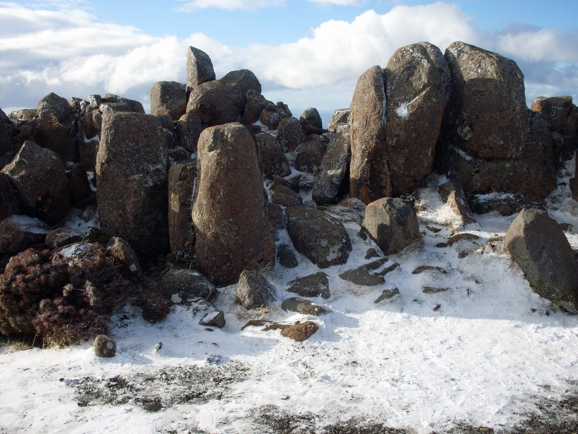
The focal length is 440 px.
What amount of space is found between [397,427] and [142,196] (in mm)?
7320

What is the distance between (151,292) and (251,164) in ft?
10.6

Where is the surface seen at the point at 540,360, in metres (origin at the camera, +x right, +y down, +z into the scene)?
(3.79, 2.15, 6.69)

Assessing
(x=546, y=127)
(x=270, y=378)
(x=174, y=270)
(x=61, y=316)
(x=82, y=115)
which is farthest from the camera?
(x=82, y=115)

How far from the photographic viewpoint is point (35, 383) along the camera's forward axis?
6293 mm

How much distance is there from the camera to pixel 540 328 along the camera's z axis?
7512mm

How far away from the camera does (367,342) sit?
730 cm

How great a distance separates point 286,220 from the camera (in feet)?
35.4

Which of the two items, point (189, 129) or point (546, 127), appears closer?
point (546, 127)

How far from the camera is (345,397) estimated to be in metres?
5.86

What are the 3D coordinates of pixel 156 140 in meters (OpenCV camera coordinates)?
(-3.12, -1.80, 10.49)

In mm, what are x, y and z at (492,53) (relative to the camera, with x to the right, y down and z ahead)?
(5298, -4246, 11594)

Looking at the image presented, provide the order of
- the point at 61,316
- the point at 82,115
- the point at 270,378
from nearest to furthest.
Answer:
the point at 270,378 < the point at 61,316 < the point at 82,115

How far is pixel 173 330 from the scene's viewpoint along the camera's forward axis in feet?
25.6

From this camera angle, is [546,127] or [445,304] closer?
[445,304]

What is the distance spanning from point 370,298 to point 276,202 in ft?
14.3

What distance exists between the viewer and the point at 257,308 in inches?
328

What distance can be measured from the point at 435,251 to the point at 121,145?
7447mm

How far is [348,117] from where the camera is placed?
671 inches

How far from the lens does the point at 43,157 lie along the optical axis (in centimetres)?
1100

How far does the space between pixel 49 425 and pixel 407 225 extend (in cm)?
757

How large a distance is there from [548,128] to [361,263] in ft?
21.3

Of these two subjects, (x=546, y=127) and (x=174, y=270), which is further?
(x=546, y=127)
